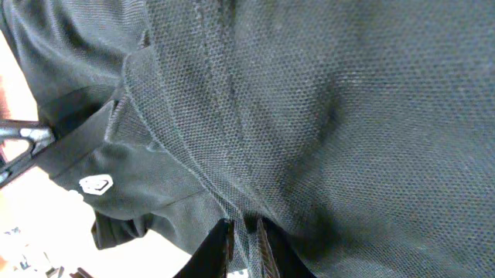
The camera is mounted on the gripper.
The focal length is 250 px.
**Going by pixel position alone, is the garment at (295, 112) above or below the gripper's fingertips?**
Above

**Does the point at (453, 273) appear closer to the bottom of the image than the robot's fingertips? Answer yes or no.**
Yes

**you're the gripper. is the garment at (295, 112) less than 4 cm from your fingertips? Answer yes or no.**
No

